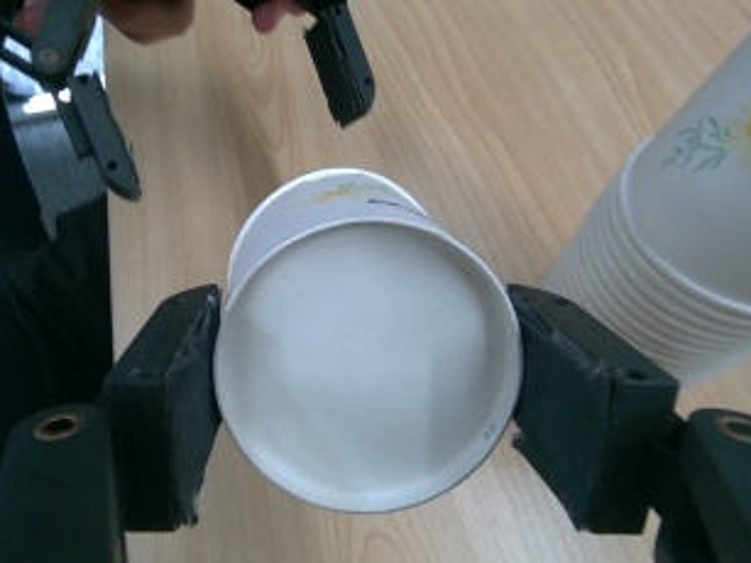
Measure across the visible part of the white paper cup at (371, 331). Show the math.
True size ~ 4.9 cm
Edge pixels: (254, 462), (454, 240)
Size in pixels = sqrt((454 - 254)**2 + (462 - 240)**2) = 299 px
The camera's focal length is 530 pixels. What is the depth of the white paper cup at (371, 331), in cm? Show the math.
Depth = focal length * true size / size in pixels = 530 * 4.9 / 299 = 8.7 cm
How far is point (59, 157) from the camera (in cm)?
120.3
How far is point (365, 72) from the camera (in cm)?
19.9
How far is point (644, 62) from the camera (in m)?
0.336
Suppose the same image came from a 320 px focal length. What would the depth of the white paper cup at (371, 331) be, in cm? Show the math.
Depth = focal length * true size / size in pixels = 320 * 4.9 / 299 = 5.2 cm
